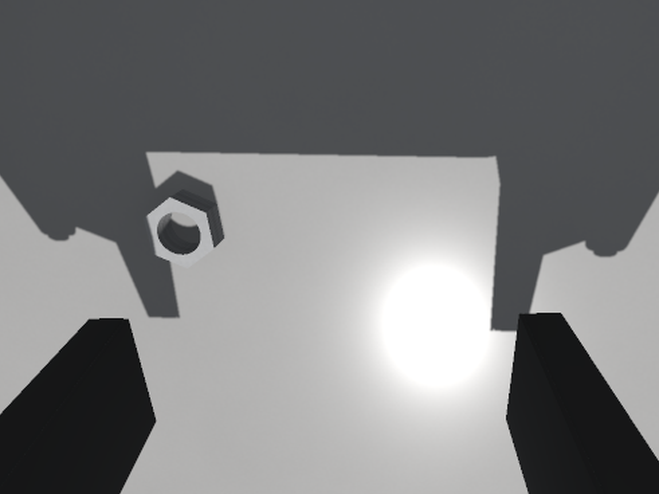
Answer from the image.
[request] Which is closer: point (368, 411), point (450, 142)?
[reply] point (450, 142)
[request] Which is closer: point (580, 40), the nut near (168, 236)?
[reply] point (580, 40)
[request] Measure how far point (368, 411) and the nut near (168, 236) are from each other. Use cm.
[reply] 6.0
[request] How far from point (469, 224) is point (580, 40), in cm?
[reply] 3.8
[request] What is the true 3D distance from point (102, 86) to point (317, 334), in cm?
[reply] 6.6
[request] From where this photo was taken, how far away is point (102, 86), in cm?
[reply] 10.6
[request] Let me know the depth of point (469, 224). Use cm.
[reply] 10.5
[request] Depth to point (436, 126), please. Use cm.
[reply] 10.0
